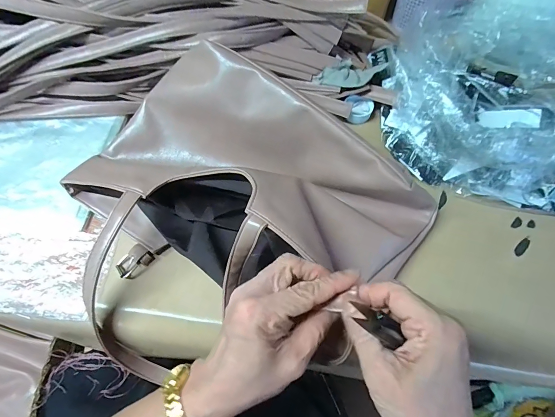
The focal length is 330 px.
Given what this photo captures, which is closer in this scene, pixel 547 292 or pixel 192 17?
pixel 547 292

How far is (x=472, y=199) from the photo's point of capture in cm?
41.8

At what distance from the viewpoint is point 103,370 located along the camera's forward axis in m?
0.409

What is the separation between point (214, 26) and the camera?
0.426 meters

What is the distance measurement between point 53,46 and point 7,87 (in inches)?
3.60

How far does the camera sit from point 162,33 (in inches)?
16.51

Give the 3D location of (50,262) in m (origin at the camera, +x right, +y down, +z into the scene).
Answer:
(-0.271, 0.064, 0.382)

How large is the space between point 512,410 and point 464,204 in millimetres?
241

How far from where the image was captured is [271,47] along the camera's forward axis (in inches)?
19.15

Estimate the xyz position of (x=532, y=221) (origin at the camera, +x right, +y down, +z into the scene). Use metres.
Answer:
(0.306, 0.016, 0.409)

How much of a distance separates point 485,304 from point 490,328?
0.086ft

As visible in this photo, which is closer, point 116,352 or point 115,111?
point 116,352

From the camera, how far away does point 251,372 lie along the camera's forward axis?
0.751 feet

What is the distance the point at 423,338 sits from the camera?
0.215 meters

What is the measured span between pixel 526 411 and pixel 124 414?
1.427ft

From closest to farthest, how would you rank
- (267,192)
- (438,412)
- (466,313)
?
(438,412), (267,192), (466,313)

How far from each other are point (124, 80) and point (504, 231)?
0.532 meters

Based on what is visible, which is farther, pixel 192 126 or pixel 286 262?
pixel 192 126

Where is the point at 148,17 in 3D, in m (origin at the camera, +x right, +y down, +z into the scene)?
(-0.183, -0.269, 0.457)

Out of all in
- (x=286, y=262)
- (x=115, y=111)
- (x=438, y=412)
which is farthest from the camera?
(x=115, y=111)

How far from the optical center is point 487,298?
387 millimetres

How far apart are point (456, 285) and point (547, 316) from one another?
9.7 cm

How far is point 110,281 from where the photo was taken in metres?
0.373
